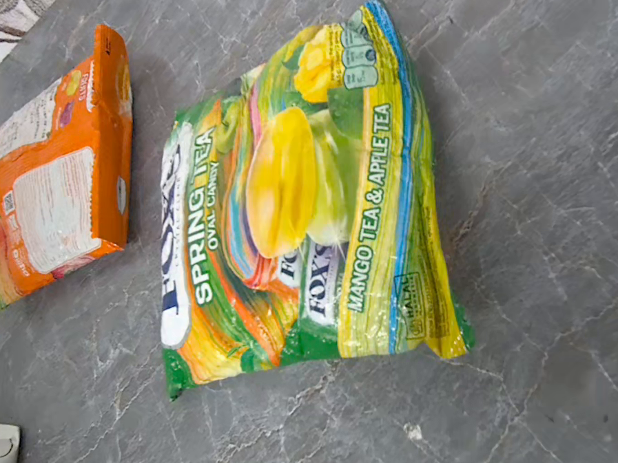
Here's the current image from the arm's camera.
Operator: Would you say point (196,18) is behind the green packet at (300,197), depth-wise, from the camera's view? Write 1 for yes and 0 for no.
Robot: 1
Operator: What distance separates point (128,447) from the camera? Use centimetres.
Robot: Its depth is about 26.0 centimetres.
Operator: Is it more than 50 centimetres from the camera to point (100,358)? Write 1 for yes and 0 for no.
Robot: 0
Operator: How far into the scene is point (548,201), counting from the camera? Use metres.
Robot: Close to 0.146 metres.
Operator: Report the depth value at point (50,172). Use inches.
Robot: It's 12.4 inches away.
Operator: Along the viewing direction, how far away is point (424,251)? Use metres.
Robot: Roughly 0.149 metres.
